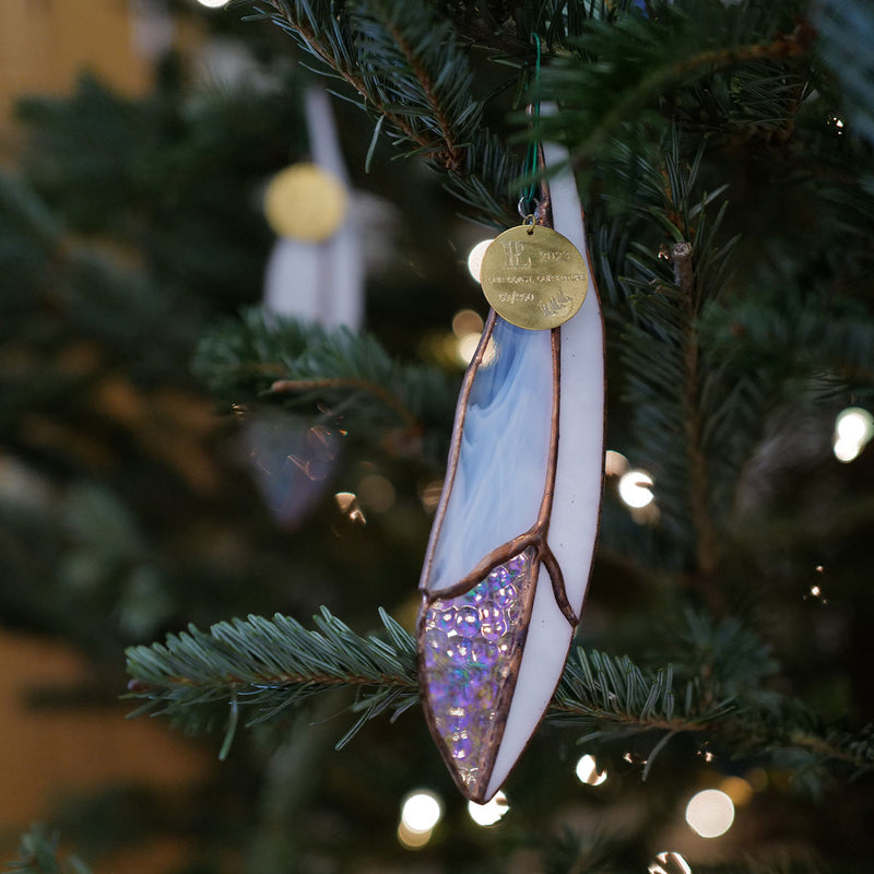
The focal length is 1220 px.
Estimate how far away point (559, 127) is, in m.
0.23
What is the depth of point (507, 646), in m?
0.28
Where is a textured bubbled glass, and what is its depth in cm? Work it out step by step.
Pixel: (476, 665)
Edges: (459, 779), (498, 565)
Apparent size = √((498 − 459)² + (779 − 565)²) = 218 px
Actual size ≈ 5.0 cm
Depth = focal length × actual size / apparent size = 1220 × 5.0 / 218 = 28.0 cm
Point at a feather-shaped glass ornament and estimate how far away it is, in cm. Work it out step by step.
Pixel: (516, 527)
Edges: (472, 800), (565, 155)
Apparent size = √((565 − 472)² + (800 − 155)²) = 652 px
Actual size ≈ 15.3 cm
Depth = focal length × actual size / apparent size = 1220 × 15.3 / 652 = 28.6 cm
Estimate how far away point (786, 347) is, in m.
0.26
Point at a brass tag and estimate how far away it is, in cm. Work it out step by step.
Pixel: (534, 276)
Edges: (488, 247), (579, 307)
Apparent size = √((579 − 488)² + (307 − 247)²) = 109 px
Actual size ≈ 2.6 cm
Depth = focal length × actual size / apparent size = 1220 × 2.6 / 109 = 29.1 cm
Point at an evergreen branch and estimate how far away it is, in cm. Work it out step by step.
Pixel: (271, 669)
Edges: (131, 675), (413, 662)
Apparent size = √((413 − 131)² + (675 − 662)²) = 282 px
Actual size ≈ 6.6 cm
Depth = focal length × actual size / apparent size = 1220 × 6.6 / 282 = 28.6 cm
